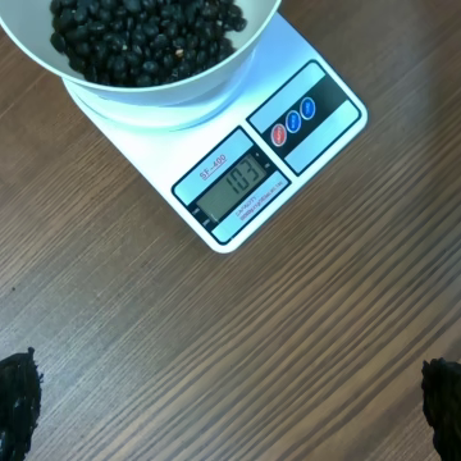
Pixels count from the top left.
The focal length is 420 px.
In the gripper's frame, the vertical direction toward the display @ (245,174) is down.
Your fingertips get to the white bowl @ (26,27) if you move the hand 0.122 meters to the left, 0.074 meters up and 0.188 meters forward.
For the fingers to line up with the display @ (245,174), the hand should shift 0.002 meters to the right.
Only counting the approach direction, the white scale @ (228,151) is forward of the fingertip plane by 0.217 meters.
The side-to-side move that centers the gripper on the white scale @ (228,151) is 0.010 meters to the left.
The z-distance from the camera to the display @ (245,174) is 0.294 meters.
